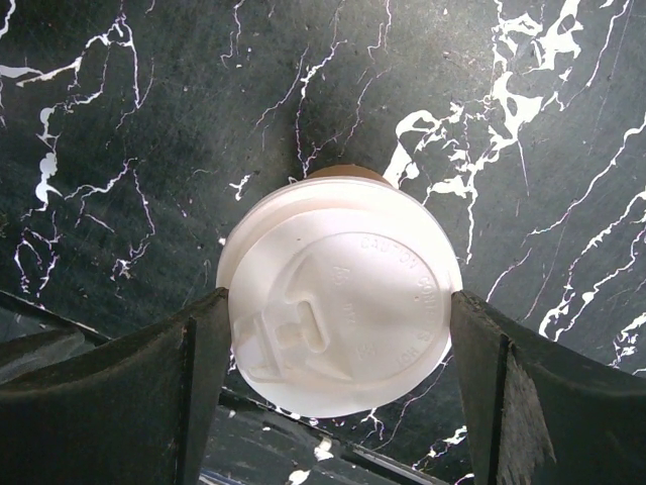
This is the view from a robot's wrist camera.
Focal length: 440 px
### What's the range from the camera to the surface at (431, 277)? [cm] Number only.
14.0

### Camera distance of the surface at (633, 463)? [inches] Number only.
2.0

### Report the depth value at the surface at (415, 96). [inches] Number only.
8.5

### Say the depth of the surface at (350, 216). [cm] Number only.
13.5

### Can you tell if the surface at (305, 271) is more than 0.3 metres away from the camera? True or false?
false

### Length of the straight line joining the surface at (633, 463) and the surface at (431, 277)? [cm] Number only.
9.0

